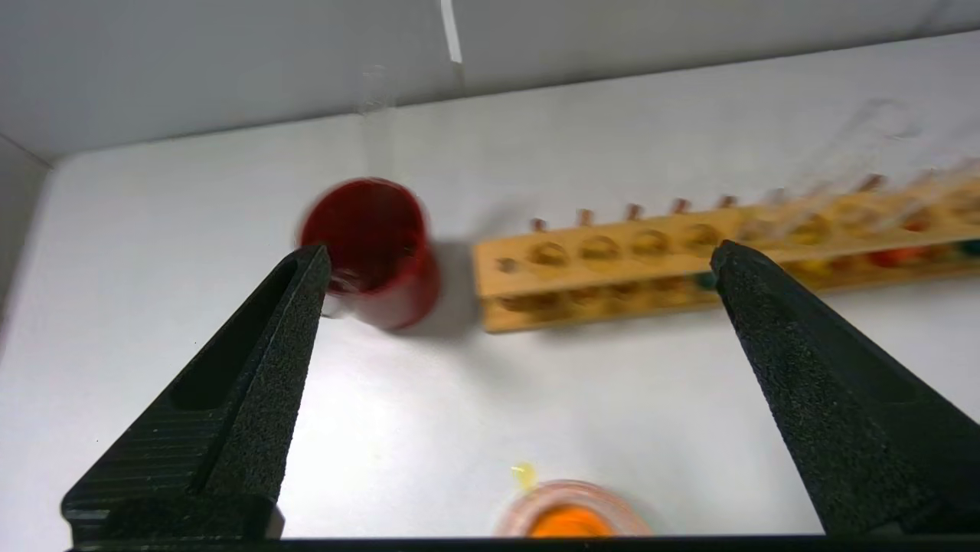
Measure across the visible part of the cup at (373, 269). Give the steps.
Actual size ≈ 10.6 cm
Edge pixels: (344, 182), (393, 329)
Apparent size = √((393 - 344)² + (329 - 182)²) = 155 px
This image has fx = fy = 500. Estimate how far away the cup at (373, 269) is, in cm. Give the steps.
Distance from the camera = focal length × actual size / apparent size = 500 × 10.6 / 155 = 34.2 cm
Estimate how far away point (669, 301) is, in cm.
34.2
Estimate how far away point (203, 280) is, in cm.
40.3
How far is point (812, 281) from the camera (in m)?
0.34
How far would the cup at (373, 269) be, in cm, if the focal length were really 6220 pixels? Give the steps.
Distance from the camera = focal length × actual size / apparent size = 6220 × 10.6 / 155 = 425.4 cm
